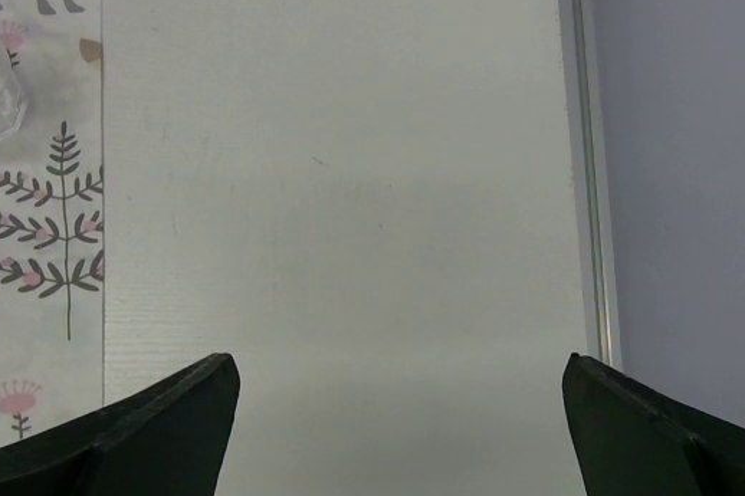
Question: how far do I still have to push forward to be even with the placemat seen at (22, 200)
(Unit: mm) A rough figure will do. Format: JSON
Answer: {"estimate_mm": 145}

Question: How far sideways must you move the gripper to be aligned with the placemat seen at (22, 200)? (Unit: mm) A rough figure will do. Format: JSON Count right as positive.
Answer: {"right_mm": -198}

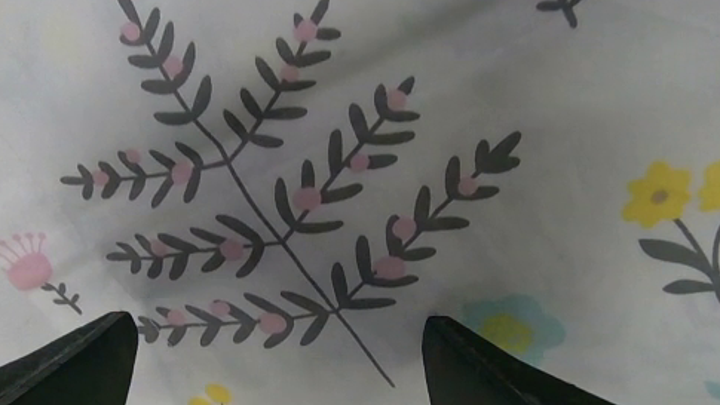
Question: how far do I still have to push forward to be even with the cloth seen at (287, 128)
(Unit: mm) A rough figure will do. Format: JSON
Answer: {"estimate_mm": 22}

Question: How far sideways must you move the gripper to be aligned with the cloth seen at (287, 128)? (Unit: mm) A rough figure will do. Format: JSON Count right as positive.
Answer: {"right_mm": 3}

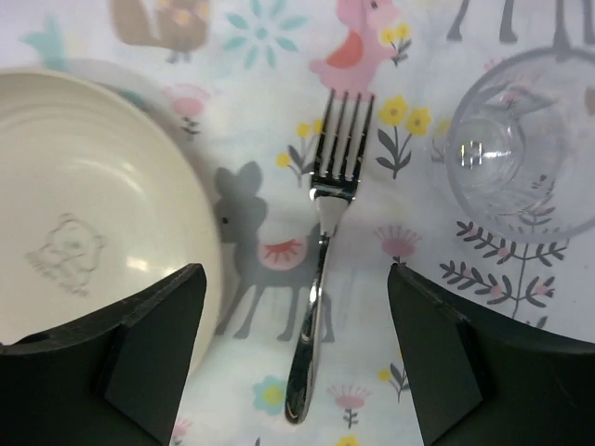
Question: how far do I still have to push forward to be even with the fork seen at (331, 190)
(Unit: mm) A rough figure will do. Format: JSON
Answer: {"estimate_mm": 58}

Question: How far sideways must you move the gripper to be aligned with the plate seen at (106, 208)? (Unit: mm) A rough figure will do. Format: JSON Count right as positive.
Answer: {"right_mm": -107}

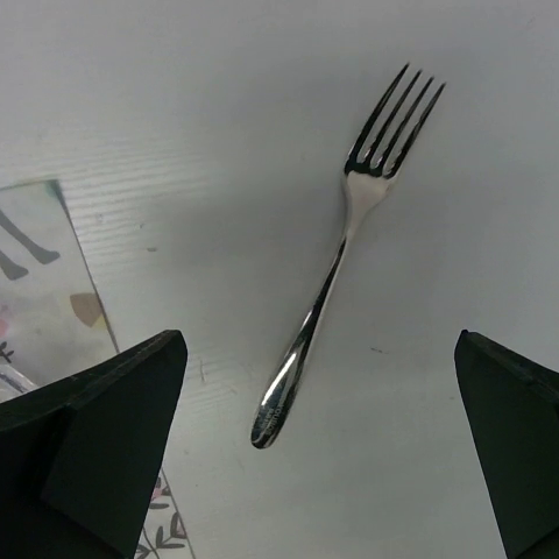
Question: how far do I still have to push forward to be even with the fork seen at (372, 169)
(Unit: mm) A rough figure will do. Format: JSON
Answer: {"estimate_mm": 98}

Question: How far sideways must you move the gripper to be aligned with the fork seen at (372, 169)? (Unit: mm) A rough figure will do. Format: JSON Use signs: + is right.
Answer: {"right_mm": 25}

